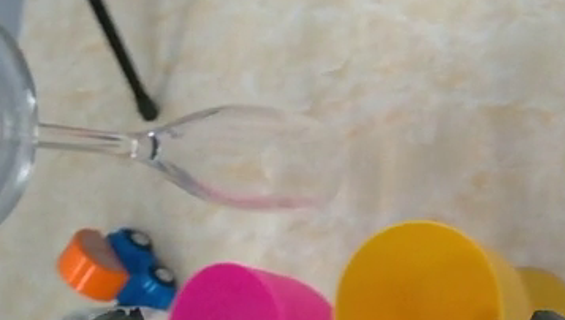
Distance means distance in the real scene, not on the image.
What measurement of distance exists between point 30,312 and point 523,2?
0.571 metres

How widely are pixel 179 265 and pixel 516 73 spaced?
13.13 inches

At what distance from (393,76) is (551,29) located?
0.401 feet

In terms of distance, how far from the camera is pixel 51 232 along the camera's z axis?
744mm

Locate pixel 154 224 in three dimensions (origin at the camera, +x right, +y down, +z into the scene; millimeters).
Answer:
(-118, 61, 652)

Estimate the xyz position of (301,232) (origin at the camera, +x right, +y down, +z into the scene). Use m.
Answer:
(0.016, 0.058, 0.548)

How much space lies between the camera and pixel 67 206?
2.417ft

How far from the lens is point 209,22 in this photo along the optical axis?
2.199 feet

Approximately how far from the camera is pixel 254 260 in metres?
0.570

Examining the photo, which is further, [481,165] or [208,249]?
[208,249]

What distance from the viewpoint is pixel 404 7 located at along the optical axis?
541 mm

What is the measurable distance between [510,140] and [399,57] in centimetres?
11.6

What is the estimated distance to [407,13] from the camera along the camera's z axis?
0.537 m

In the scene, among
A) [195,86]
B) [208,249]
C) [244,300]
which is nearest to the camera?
[244,300]

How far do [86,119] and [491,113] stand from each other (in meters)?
0.446

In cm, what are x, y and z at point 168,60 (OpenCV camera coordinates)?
(-10.8, -9.4, 69.3)

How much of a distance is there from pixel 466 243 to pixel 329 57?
12.09 inches

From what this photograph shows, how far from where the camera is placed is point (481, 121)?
1.566ft

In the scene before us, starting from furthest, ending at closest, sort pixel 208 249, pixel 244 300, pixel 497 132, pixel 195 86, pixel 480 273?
pixel 195 86 → pixel 208 249 → pixel 497 132 → pixel 244 300 → pixel 480 273

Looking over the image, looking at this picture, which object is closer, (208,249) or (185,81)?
(208,249)

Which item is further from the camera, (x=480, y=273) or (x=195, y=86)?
(x=195, y=86)

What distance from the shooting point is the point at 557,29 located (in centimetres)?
46.0

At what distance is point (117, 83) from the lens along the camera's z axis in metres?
0.732
